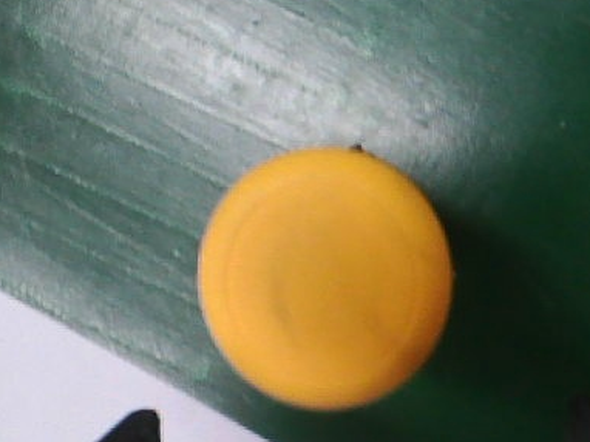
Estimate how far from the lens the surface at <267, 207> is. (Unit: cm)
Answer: about 12.6 cm
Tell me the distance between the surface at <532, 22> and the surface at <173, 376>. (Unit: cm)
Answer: about 12.3 cm
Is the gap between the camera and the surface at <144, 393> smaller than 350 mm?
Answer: yes
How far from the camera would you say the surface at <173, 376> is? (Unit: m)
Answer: about 0.196 m
